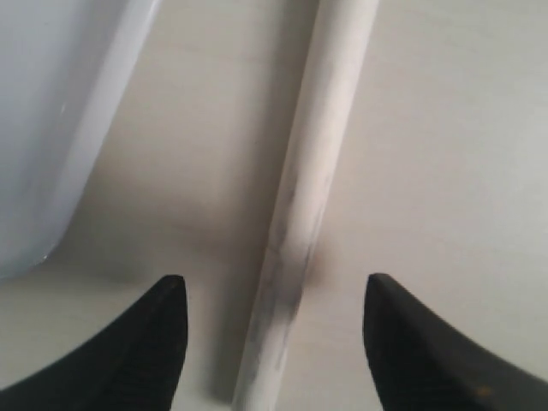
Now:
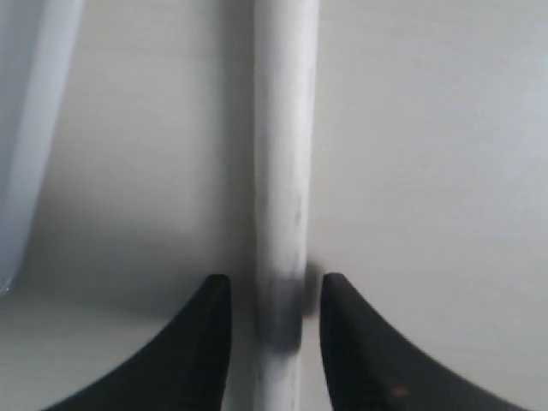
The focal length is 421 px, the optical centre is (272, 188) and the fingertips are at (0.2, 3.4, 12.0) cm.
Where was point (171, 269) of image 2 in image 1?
[192, 249]
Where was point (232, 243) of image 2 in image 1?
[249, 231]
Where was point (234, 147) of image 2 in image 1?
[266, 145]
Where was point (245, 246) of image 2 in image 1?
[258, 236]
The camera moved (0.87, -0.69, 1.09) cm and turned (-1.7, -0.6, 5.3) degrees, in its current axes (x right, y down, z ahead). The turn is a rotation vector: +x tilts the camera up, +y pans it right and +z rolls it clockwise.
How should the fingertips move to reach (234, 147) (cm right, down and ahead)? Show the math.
Same point in image 1: (266, 145)
Lens distortion: small
Without the rotation = (266, 145) rotated by (1.7, 0.6, -5.3) degrees = (266, 133)
Parallax in x = 266 - 234 = 32 px
Pixels from centre = 266 - 272 = -6 px
Depth = (focal length * move right - pixels from centre * move ahead) / parallax = (421 * 0.87 - (-6) * 1.09) / 32 = (366.27 - (-6.54)) / 32 = 372.81 / 32 = 11.7 cm
Right of the camera = (x - centre x) * depth / focal length = (234 - 272) * 11.7 / 421 = -1.1 cm
Down from the camera = (y - centre y) * depth / focal length = (147 - 188) * 11.7 / 421 = -1.1 cm
From the fingertips = (right, down, depth) - fingertips = (-1.1, -1.1, 11.7) - (0.2, 3.4, 12.0) = (-1.3, -4.5, -0.3) cm
If I closed now, would that point be between the fingertips? no
